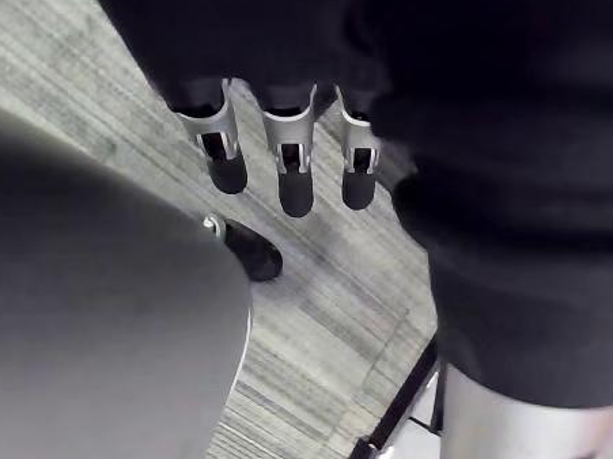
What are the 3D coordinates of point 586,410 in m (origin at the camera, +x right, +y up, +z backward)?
(0.052, -0.033, -0.070)

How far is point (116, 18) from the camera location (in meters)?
0.084

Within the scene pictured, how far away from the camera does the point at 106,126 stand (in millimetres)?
569

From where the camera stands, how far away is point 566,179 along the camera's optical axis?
2.02 inches

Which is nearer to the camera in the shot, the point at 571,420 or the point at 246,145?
the point at 571,420

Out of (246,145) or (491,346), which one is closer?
(491,346)

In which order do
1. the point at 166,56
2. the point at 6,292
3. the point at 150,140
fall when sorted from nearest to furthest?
the point at 166,56, the point at 6,292, the point at 150,140

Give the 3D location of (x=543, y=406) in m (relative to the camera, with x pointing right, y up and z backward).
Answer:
(0.044, -0.033, -0.071)

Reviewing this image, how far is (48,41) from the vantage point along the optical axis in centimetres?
55.8

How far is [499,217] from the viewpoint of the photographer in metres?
0.060

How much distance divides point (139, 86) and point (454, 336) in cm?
59.8

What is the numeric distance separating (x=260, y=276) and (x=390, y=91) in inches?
21.76

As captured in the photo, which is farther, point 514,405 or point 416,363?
point 416,363

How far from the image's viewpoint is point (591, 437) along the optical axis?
74mm

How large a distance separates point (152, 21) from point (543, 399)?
9.7cm

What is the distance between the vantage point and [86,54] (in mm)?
569

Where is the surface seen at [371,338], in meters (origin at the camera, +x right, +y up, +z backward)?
(0.109, -0.185, -0.673)

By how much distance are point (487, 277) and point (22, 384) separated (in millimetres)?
126

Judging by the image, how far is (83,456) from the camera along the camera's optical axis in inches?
4.97

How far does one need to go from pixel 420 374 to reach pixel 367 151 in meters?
0.635

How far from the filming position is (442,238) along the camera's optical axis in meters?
0.066

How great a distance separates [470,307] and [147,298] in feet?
0.364

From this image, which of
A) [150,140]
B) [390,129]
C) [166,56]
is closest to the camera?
[390,129]
